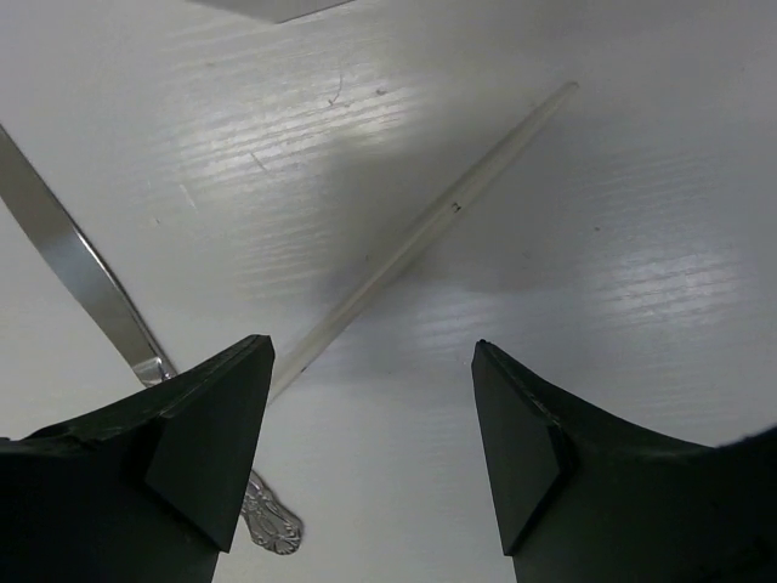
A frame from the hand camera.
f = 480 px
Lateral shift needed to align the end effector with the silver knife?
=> Roughly 12.5 cm to the left for the silver knife.
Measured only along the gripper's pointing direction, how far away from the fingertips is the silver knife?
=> Approximately 5.2 cm.
